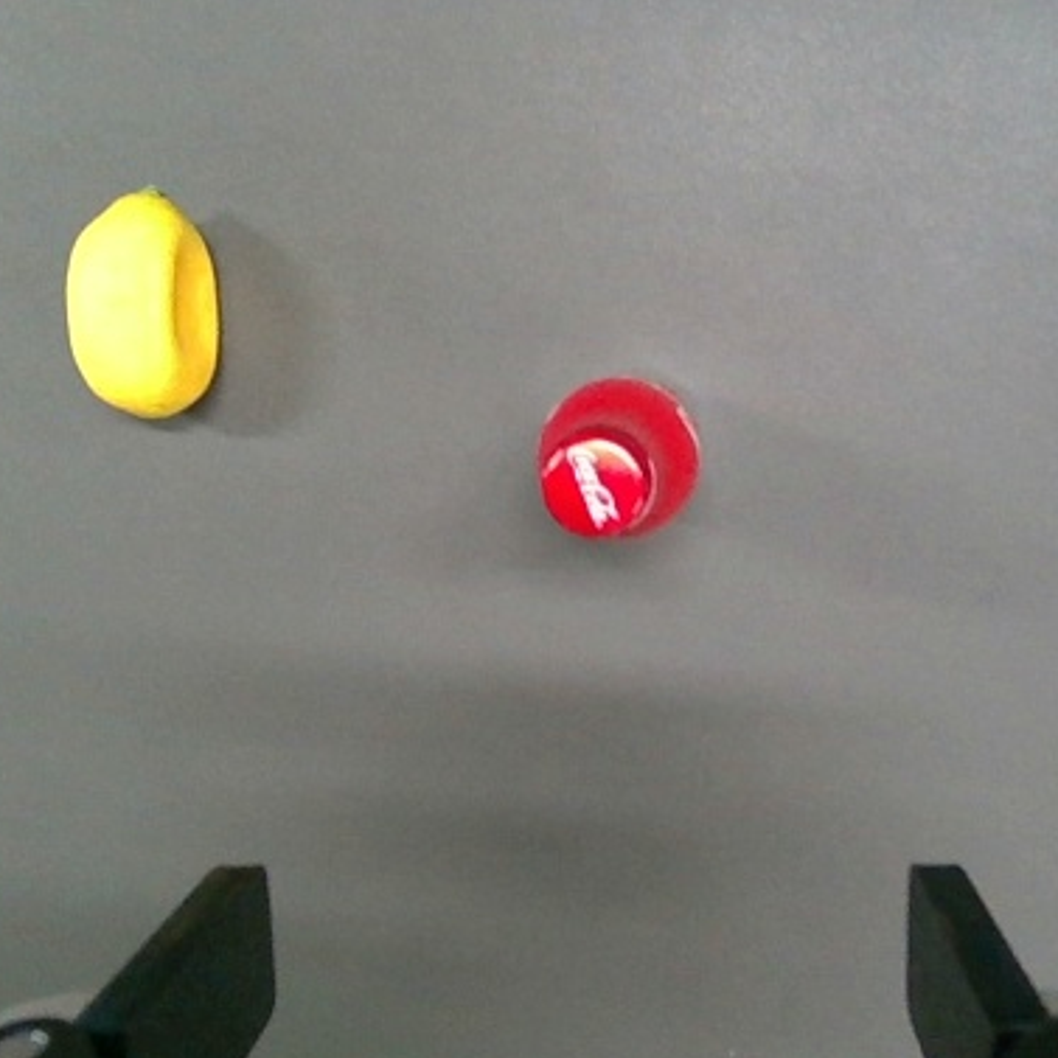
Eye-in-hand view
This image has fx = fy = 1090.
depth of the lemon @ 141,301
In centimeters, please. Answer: about 40.0cm
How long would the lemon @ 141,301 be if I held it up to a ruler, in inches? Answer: about 3.4in
